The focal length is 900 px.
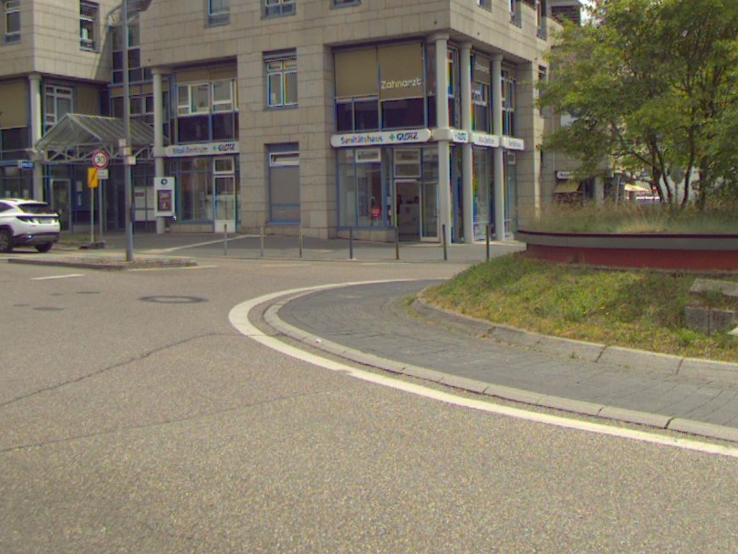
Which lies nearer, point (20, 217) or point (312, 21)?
point (20, 217)

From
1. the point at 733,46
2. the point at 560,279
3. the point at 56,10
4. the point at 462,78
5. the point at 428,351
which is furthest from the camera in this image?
the point at 56,10

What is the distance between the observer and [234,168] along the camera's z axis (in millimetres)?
40338

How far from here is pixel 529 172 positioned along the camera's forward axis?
3884cm

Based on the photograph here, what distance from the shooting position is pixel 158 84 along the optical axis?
3801cm

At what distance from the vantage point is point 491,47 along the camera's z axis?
116 feet

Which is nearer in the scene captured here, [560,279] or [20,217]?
[560,279]

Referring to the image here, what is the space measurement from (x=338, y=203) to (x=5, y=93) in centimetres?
1570

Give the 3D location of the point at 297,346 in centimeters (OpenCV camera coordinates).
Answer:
(-74, 67, 910)

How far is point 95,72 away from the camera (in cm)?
3883

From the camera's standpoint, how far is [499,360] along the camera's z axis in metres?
8.50

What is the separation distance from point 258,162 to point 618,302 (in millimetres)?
24971

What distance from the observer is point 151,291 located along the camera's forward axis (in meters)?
13.8

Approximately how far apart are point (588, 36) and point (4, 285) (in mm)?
9990

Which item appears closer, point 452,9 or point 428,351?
point 428,351

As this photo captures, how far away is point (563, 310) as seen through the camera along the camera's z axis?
33.0 ft

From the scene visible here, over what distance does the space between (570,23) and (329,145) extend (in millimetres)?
19296

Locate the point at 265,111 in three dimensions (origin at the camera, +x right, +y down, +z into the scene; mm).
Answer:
(-3946, -5975, 33226)

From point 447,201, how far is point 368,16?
22.7 feet

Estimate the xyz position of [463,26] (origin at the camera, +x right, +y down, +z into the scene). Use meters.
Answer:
(3.33, -8.49, 31.50)

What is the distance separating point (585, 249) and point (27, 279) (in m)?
9.08

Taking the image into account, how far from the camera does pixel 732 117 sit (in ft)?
35.6

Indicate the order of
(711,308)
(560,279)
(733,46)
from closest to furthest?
(711,308) → (560,279) → (733,46)
